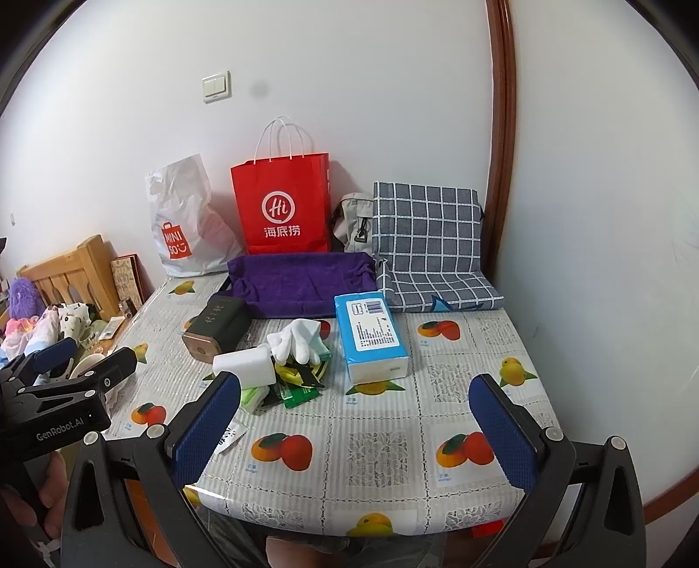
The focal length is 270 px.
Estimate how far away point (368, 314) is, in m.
0.442
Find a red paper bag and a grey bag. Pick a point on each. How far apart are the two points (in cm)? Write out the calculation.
Red paper bag: at (282, 196), depth ≈ 60.4 cm
Grey bag: at (353, 213), depth ≈ 65.4 cm
Gap in the image plane ≈ 17.4 cm
Depth gap = 65.4 - 60.4 = 5.0 cm
Straight-line distance = √(gap in the image plane² + depth gap²) = √(17.4² + 5.0²) = 18.1 cm
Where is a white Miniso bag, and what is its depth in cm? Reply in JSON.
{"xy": [195, 243], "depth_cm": 57.7}
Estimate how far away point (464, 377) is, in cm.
40.1
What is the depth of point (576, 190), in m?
0.384
